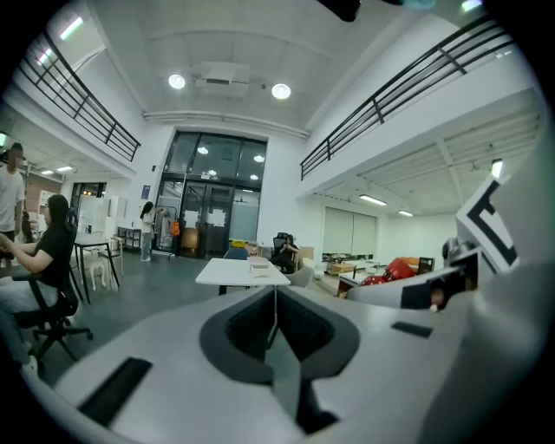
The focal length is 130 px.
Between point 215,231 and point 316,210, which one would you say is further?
point 316,210

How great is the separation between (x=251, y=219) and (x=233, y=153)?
8.137 ft

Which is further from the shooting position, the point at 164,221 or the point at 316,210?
the point at 316,210

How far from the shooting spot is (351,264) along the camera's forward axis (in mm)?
4281

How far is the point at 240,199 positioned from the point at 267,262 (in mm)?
3373

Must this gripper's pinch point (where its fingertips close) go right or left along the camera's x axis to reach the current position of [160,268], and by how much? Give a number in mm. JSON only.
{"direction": "left", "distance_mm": 2709}

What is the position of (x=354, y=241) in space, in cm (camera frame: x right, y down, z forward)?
(345.8, 83.4, 530.0)

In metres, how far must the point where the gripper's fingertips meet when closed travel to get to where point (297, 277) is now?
1.478

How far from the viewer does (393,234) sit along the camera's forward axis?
5296 millimetres

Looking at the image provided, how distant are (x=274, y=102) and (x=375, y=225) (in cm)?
698.9

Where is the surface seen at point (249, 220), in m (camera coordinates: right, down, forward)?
(-0.885, -0.068, 4.237)

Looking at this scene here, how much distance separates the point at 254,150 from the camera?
4.416m

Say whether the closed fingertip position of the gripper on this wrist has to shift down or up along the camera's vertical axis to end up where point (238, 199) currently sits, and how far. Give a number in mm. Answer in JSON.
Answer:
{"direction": "up", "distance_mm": 839}

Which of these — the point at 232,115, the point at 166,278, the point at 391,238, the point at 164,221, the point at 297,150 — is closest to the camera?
the point at 166,278

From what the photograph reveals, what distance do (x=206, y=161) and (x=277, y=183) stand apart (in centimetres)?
256.9

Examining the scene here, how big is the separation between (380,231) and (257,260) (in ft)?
22.847

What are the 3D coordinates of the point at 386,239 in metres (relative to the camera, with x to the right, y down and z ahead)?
(5.723, 0.886, 5.635)

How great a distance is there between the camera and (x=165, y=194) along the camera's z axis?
3.547 metres

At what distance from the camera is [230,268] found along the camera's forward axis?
115.3cm

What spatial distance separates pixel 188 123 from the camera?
338.4cm

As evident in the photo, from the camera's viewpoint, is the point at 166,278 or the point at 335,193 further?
the point at 335,193

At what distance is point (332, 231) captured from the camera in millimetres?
4964

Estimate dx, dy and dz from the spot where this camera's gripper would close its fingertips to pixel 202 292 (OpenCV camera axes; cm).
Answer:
(-131.3, 118.5, 187.2)

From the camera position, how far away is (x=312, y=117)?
3.593m

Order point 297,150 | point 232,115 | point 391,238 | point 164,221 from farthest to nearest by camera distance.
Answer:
1. point 391,238
2. point 297,150
3. point 232,115
4. point 164,221

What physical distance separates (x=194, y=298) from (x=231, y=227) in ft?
8.473

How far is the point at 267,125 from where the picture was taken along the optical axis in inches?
154.31
